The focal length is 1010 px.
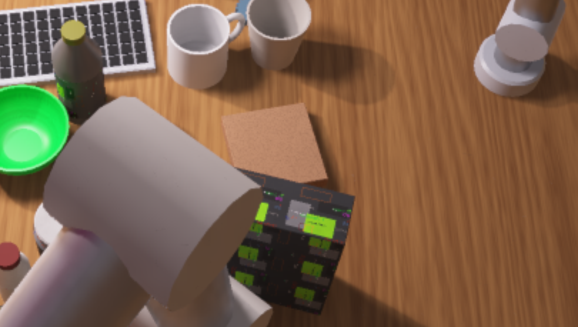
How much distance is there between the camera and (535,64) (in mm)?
1438

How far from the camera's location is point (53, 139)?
1.332m

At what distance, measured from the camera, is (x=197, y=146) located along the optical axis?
2.362 feet

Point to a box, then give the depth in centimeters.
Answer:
[276,143], 135.0 centimeters

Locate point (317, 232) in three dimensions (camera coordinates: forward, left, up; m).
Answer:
(1.085, -0.030, -0.073)

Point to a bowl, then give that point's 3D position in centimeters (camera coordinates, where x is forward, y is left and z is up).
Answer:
(17, 130), at (134.0, 36.5, 4.4)

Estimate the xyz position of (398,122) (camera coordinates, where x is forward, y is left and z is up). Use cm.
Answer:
(141.2, -15.0, 5.7)

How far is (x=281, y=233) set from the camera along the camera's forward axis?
1.091 meters

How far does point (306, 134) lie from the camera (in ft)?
4.466

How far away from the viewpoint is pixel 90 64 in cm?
125.7

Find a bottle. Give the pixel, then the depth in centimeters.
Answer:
(9,269), 112.4 centimeters

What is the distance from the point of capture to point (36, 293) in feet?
2.325

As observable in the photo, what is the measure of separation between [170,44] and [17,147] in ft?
0.810

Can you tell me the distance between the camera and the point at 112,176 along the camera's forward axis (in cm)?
68.4
